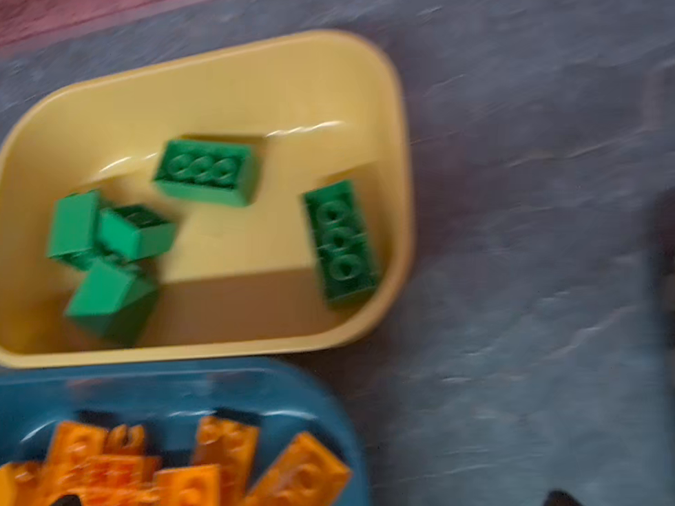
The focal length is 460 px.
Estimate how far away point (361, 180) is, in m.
0.288
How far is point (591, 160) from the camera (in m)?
0.260
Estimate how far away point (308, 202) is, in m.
0.270
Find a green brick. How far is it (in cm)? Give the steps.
Pixel: (208, 171)
Edge pixels: (202, 201), (211, 141)
Apparent span = √((211 − 202)² + (201 − 141)²) = 61 px
Physical span ≈ 4.0 cm
Depth = focal length × physical span / apparent span = 460 × 4.0 / 61 = 30.2 cm
